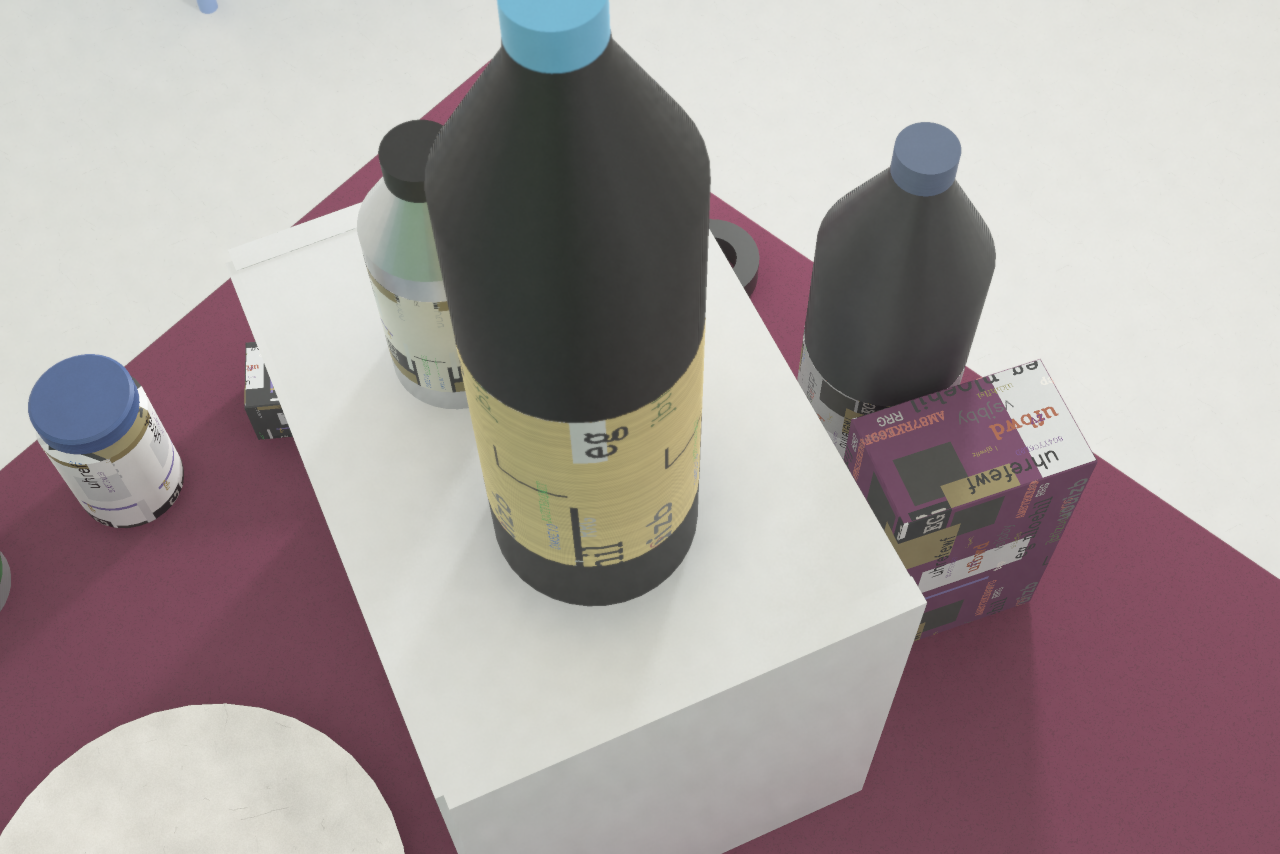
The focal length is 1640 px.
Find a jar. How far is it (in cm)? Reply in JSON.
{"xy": [106, 440], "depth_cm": 91.1}
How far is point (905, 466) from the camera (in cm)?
81.3
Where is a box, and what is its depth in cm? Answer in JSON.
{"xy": [973, 488], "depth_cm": 80.6}
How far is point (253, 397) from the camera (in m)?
0.994
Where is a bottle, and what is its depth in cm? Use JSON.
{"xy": [895, 285], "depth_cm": 77.5}
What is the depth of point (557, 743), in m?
0.657
